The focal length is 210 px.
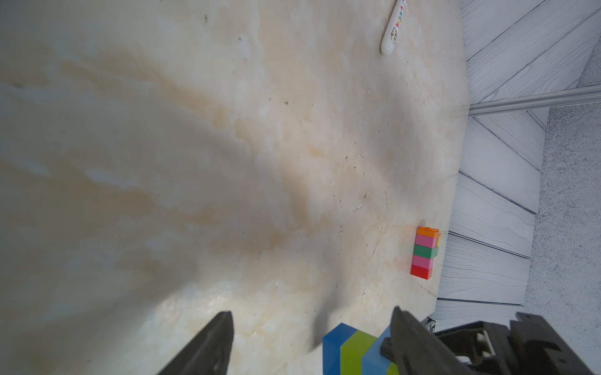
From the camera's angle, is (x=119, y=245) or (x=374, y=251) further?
(x=374, y=251)

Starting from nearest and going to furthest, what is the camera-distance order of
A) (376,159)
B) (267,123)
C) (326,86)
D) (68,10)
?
1. (68,10)
2. (267,123)
3. (326,86)
4. (376,159)

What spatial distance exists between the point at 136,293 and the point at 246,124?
9.4 cm

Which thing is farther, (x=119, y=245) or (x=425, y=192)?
(x=425, y=192)

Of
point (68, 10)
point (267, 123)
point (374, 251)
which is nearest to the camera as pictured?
point (68, 10)

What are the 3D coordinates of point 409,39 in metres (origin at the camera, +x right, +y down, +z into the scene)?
(0.136, -0.200, 0.281)

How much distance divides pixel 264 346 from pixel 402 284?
31.1 centimetres

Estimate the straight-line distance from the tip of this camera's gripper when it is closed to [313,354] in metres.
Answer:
0.135

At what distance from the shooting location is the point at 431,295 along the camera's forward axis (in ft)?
2.011

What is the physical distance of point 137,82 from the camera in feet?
0.277

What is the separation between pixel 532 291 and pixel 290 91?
33.72 inches

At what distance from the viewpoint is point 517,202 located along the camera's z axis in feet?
2.139

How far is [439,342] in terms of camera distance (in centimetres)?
7.0

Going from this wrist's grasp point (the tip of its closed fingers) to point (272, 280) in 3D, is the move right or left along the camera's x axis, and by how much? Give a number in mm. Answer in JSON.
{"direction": "left", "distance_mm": 25}

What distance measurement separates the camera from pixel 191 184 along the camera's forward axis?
0.340 feet

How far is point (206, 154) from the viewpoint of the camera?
4.24 inches

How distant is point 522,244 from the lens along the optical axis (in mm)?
631

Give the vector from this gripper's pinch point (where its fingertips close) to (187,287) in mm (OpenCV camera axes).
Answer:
(-62, -8, 13)

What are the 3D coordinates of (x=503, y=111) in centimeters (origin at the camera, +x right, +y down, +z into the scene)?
(65.0, -27.6, 69.9)

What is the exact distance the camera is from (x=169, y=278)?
101 mm

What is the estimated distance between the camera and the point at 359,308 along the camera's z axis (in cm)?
26.2

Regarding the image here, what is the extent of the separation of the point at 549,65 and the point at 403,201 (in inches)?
25.76

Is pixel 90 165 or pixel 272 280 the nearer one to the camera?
pixel 90 165

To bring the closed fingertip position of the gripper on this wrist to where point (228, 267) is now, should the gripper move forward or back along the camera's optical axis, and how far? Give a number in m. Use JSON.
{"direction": "forward", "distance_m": 0.029}

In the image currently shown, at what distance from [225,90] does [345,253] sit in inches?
6.92

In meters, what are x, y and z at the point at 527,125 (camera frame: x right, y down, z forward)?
(0.698, -0.221, 0.667)

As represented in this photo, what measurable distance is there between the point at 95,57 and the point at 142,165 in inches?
1.47
